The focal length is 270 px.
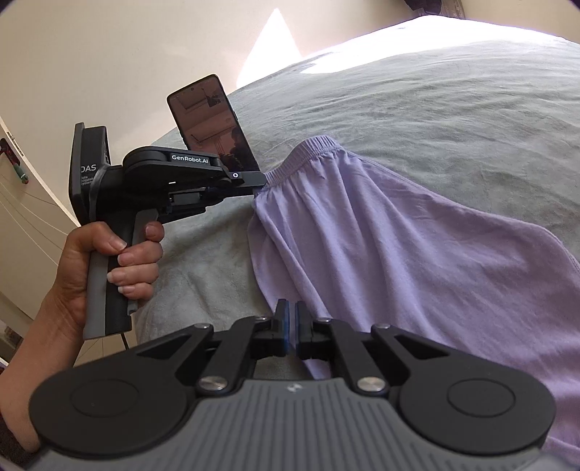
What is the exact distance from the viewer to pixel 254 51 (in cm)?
128.8

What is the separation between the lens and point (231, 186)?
258 mm

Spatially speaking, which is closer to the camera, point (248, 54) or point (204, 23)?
point (204, 23)

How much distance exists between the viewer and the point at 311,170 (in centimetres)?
26.0

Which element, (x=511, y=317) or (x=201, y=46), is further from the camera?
(x=201, y=46)

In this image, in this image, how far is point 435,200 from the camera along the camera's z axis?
0.615 feet

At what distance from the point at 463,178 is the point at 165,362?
252mm

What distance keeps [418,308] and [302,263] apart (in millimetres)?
94

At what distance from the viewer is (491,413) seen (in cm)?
3.7

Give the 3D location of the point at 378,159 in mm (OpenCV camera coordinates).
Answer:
(91, -85, 265)

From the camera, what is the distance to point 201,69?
120.0cm

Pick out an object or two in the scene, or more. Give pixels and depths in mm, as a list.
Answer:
- elastic waistband (303, 157): 268 mm
- grey bed cover (453, 108): 286 mm

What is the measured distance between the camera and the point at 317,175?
25.5cm

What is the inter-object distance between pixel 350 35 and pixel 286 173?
6.155ft

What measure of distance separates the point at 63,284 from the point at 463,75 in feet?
2.076

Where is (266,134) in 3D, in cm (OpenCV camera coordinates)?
(-4.5, -18.3, 44.0)

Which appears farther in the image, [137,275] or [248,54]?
[248,54]

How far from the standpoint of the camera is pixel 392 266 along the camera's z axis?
168mm
